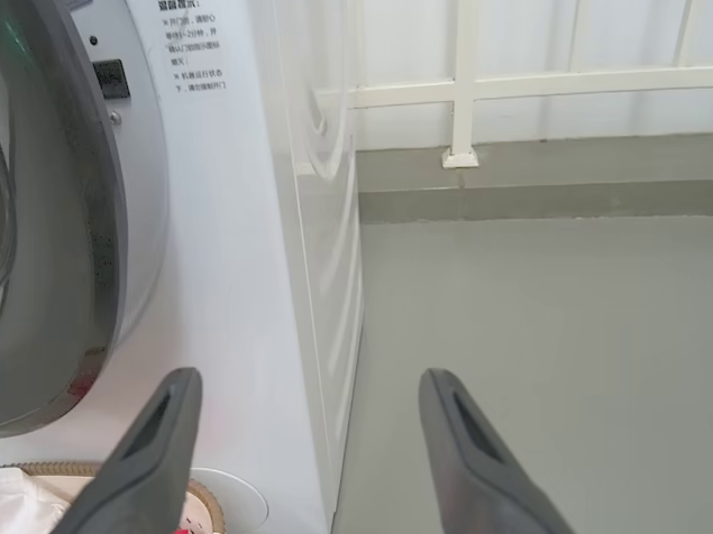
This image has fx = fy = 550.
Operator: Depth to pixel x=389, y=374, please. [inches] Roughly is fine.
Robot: 32 in
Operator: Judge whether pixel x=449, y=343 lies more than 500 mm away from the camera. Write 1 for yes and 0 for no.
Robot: 1
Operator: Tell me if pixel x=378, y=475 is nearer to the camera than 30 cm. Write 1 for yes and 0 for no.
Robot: 0
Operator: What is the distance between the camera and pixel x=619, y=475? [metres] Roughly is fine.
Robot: 0.64 m
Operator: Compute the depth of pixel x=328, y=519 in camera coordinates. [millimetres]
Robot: 533 mm
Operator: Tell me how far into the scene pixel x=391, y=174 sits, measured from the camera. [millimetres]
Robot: 1310 mm
